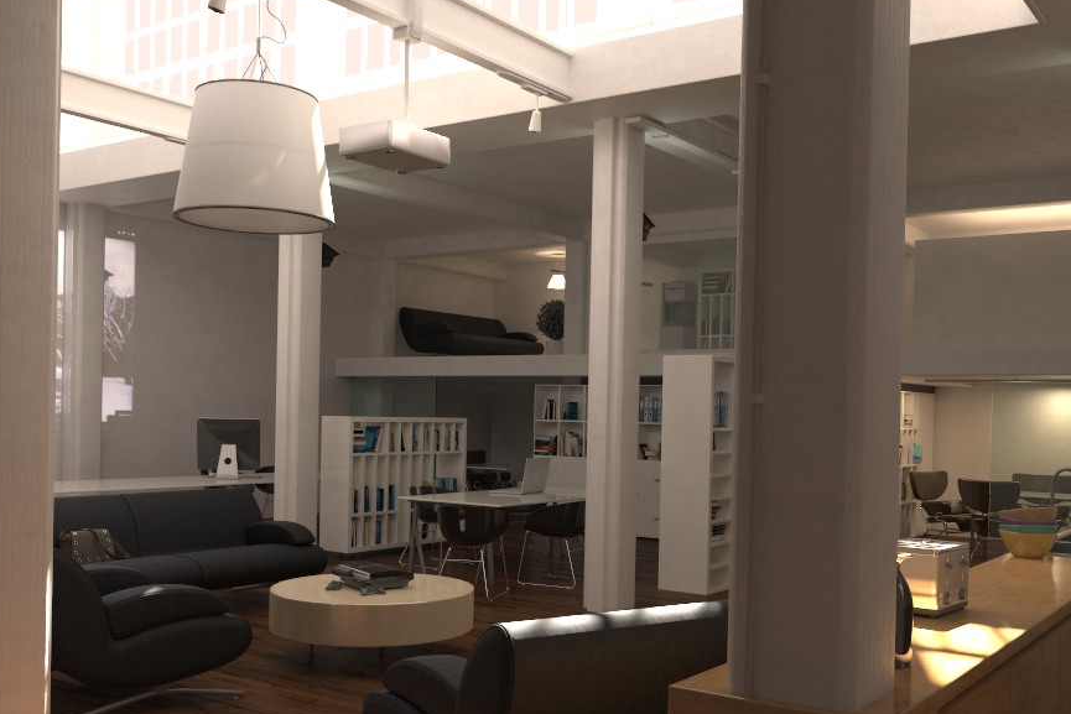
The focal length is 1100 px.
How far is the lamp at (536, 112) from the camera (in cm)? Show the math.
Edge pixels: (535, 94), (535, 132)
Physical span ≈ 35.6 cm
Span in the image = 132 − 94 = 38 px
Distance from the camera = focal length × physical span / span in the image = 1100 × 35.6 / 38 = 1030.5 cm
